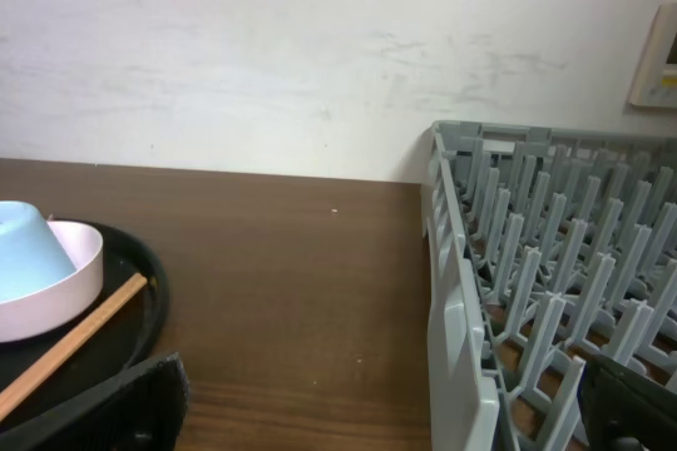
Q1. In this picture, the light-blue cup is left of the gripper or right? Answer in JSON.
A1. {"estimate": "left"}

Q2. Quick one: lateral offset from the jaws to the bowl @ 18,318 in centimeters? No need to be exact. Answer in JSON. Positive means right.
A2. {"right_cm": -27}

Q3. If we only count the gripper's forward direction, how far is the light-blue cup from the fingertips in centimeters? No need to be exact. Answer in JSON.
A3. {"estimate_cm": 19}

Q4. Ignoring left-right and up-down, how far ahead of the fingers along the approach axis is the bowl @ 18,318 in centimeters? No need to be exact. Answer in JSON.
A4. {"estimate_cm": 17}

